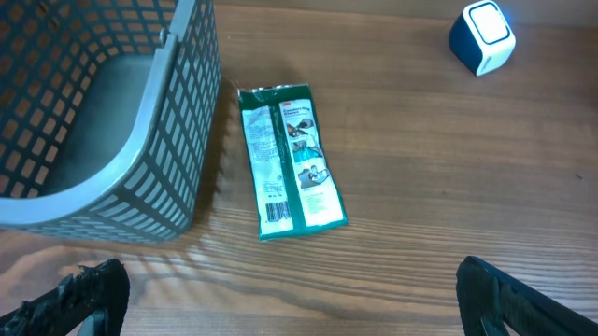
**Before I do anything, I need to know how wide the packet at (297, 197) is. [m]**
The span of the packet at (297, 197) from edge to edge is 0.123m.

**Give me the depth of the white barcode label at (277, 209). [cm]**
The white barcode label at (277, 209) has a depth from the camera of 47.2cm.

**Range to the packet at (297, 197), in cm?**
The distance from the camera to the packet at (297, 197) is 48.3cm.

